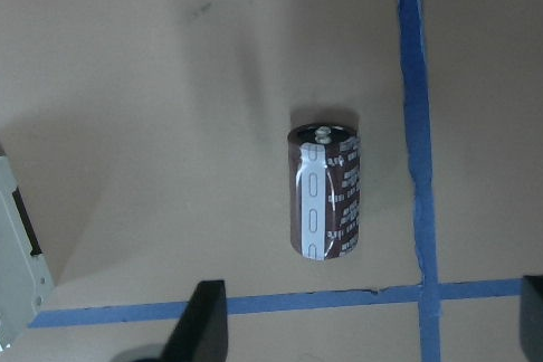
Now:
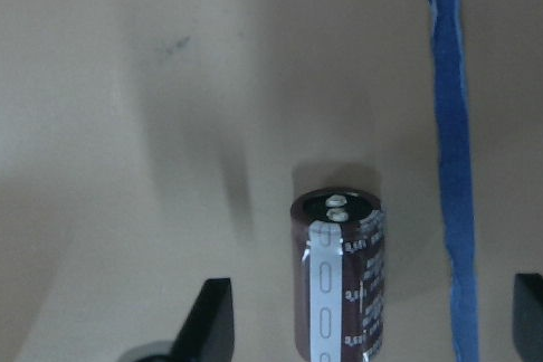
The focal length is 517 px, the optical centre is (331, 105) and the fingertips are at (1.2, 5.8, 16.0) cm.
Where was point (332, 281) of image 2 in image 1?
[318, 188]
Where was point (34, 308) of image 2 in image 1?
[85, 218]
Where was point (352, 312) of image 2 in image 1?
[333, 212]
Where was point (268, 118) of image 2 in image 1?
[271, 68]
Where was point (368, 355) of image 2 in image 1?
[345, 248]
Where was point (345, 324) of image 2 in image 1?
[328, 221]
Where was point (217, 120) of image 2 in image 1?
[231, 68]
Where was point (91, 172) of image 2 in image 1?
[134, 108]
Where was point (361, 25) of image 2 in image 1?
out of view
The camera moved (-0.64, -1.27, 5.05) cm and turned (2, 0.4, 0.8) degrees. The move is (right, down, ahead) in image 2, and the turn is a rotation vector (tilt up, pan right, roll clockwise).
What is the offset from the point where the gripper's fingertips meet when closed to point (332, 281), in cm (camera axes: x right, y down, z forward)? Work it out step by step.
Match in image 1: (318, 188)
Lens distortion: small
With the camera's turn undone = (318, 188) rotated by (-2, -0.4, -0.8) degrees = (316, 207)
Disparity in y = 207 - 281 = -74 px
Pixels from centre = 207 - 105 = 102 px
Depth = (focal length * move down - pixels from centre * move ahead) / disparity = (517 * (-1.27) - 102 * 5.05) / (-74) = (-656.59 - 515.1) / (-74) = -1171.69 / (-74) = 15.8 cm
Right of the camera = (x - centre x) * depth / focal length = (332 - 331) * 15.8 / 517 = 0.0 cm
Down from the camera = (y - centre y) * depth / focal length = (281 - 105) * 15.8 / 517 = 5.4 cm
Offset = (right, down, depth) - fingertips = (0.0, 5.4, 15.8) - (1.2, 5.8, 16.0) = (-1.2, -0.4, -0.2) cm
Between the fingers? yes
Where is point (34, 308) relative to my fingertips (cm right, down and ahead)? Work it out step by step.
Match in image 1: (85, 218)
Lens distortion: small
With the camera's turn undone = (85, 218) rotated by (-2, -0.4, -0.8) degrees = (80, 241)
Disparity in y = 241 - 308 = -67 px
Pixels from centre = 241 - 105 = 136 px
Depth = (focal length * move down - pixels from centre * move ahead) / disparity = (517 * (-1.27) - 136 * 5.05) / (-67) = (-656.59 - 686.8) / (-67) = -1343.39 / (-67) = 20.1 cm
Right of the camera = (x - centre x) * depth / focal length = (34 - 331) * 20.1 / 517 = -11.5 cm
Down from the camera = (y - centre y) * depth / focal length = (308 - 105) * 20.1 / 517 = 7.9 cm
Offset = (right, down, depth) - fingertips = (-11.5, 7.9, 20.1) - (1.2, 5.8, 16.0) = (-12.7, 2.1, 4.1) cm
Between the fingers? no
